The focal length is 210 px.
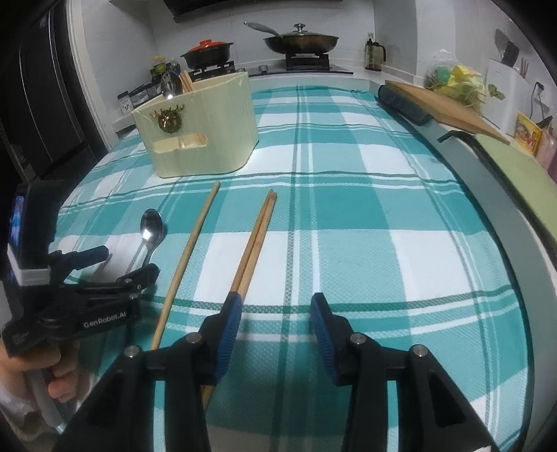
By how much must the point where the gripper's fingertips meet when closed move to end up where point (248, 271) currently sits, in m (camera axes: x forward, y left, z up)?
(0.051, 0.024, 0.011)

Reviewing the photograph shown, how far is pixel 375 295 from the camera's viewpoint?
152mm

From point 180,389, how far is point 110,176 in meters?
0.503

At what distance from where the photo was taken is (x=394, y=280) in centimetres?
15.6

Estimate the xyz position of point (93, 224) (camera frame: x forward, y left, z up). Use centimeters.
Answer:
(26.1, 30.3, 2.7)

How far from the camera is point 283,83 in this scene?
0.550 meters

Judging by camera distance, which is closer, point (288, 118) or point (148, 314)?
point (148, 314)

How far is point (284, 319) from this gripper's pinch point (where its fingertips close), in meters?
0.031

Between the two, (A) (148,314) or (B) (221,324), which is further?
(A) (148,314)

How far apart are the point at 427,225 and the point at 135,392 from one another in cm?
26.0

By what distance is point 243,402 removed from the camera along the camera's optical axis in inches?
4.45

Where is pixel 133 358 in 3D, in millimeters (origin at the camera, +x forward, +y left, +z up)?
(60, 55, -46)

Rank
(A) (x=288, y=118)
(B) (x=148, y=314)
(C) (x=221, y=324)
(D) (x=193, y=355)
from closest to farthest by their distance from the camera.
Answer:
(D) (x=193, y=355) < (C) (x=221, y=324) < (B) (x=148, y=314) < (A) (x=288, y=118)

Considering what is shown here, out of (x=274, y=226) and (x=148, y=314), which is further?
(x=274, y=226)

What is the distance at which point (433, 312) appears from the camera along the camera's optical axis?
5.17 inches

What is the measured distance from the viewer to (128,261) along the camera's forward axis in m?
0.201

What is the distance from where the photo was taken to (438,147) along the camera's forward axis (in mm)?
256

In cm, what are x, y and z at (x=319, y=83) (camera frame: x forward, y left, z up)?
(53.6, -14.3, 50.2)

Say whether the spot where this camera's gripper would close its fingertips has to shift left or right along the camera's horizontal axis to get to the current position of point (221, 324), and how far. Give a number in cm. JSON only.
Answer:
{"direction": "left", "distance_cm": 2.5}

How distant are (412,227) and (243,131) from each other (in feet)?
0.804

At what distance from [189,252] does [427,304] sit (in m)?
0.220

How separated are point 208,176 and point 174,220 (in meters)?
0.088

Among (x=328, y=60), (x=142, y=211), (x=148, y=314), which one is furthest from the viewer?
(x=328, y=60)

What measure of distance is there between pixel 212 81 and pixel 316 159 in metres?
0.221

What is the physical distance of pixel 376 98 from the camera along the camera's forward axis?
487 millimetres

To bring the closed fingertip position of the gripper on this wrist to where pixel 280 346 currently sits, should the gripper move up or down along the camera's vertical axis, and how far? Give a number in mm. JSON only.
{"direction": "down", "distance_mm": 38}

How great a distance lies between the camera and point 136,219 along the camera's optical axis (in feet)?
0.810
